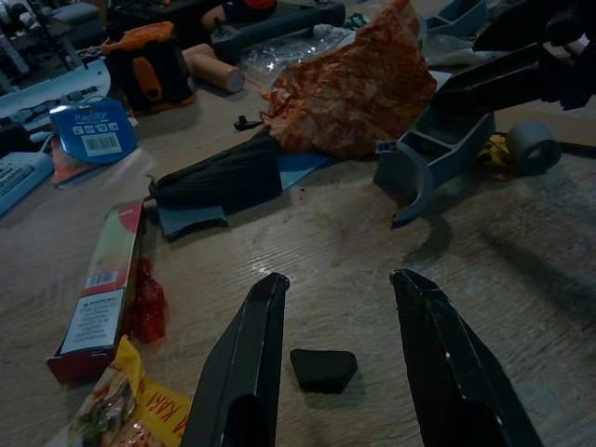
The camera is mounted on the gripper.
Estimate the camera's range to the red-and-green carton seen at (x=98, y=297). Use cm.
22.3
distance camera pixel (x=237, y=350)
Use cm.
7.5
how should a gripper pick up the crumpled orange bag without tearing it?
pinch a loose fold gently and lift it slowly, since the material looks thin and crinkly.
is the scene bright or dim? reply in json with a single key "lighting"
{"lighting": "dim"}
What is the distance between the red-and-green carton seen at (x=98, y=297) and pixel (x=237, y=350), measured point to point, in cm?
18.3
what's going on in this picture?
a dark two-fingered gripper hovers over a cluttered wooden surface with a small black piece between its fingers, and a long carton, wrappers, a crumpled orange bag and various tools around it.
